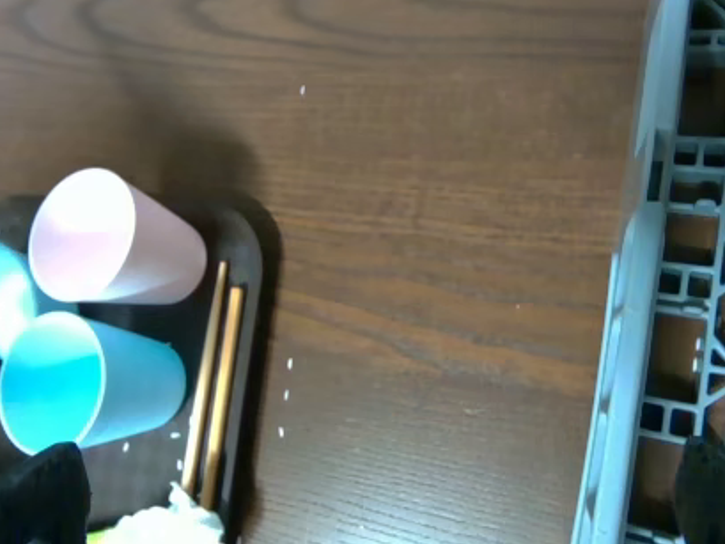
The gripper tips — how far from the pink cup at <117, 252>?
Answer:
Around 10.8in.
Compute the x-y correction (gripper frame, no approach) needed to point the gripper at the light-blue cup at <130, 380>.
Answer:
Left: 5.7in; down: 4.5in.
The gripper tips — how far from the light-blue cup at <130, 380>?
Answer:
Around 10.6in.
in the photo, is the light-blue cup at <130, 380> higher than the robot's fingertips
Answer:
Yes.
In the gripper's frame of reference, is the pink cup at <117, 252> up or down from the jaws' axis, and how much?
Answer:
Down: 1.9in.
